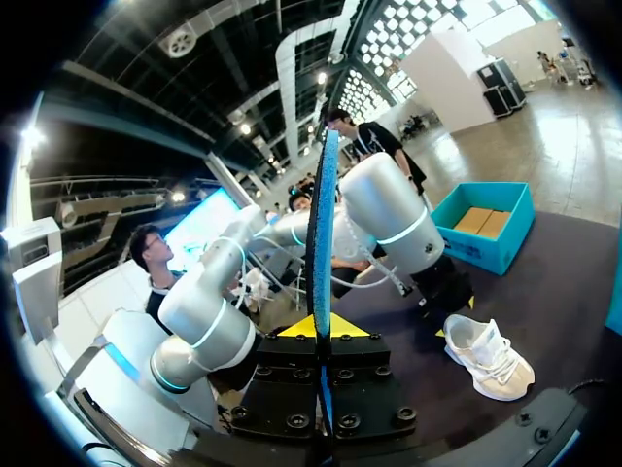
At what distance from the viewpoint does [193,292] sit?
0.298m

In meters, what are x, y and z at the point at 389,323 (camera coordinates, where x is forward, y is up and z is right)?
(0.652, -0.296, 0.226)

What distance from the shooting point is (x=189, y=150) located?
171.07 inches

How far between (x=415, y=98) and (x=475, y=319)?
6.845m

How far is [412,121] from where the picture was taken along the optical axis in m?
5.567

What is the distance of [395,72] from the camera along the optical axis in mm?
4468

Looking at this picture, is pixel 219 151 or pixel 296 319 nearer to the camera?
pixel 296 319

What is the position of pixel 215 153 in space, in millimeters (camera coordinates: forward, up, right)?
(5436, 2736, -3488)

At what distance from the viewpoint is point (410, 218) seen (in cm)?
27.1

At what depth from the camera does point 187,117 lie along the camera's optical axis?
3.594m

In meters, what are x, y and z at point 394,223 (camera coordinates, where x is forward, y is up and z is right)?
(0.275, 0.022, 0.097)

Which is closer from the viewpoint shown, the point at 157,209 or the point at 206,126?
the point at 206,126

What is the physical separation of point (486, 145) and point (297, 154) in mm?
6056

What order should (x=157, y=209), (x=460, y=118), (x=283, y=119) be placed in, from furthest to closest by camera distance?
(x=283, y=119), (x=157, y=209), (x=460, y=118)

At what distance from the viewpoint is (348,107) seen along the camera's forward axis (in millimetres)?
6559

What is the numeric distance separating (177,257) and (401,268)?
1883 mm

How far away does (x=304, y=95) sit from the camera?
19.232 feet

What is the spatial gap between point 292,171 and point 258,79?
3526 millimetres

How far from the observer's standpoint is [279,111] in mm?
5938

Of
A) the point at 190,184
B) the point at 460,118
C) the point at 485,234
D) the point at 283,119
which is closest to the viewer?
the point at 485,234

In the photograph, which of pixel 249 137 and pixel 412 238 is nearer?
pixel 412 238

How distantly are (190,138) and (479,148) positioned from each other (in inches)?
279.04

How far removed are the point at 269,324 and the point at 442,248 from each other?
346.2cm
